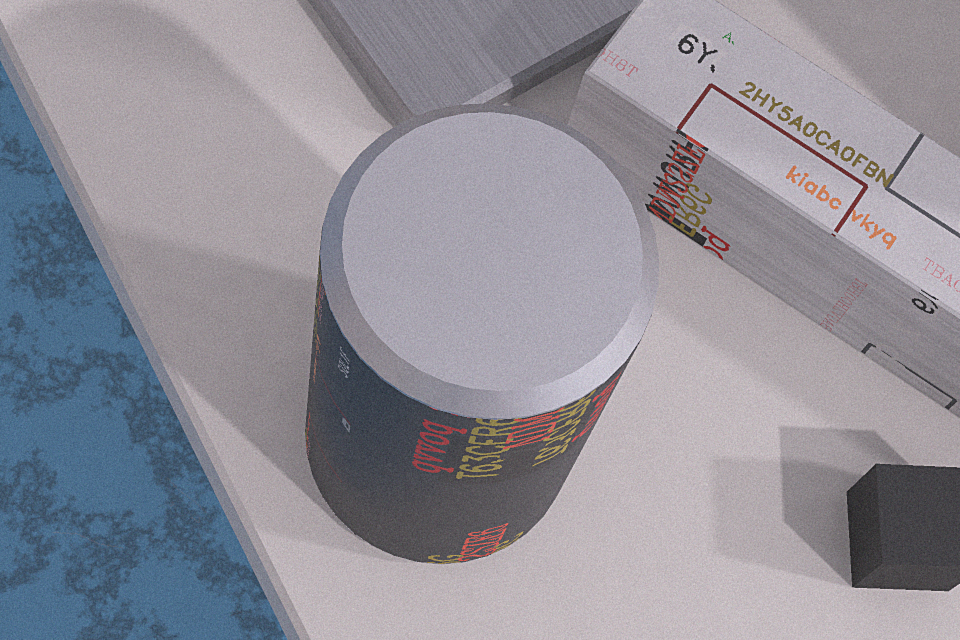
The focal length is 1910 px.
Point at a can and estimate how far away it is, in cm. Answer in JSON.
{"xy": [470, 326], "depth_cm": 35.9}
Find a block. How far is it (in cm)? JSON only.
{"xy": [905, 528], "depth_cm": 45.7}
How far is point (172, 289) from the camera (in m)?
0.48
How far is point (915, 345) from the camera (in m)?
0.48
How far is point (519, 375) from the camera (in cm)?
35.7
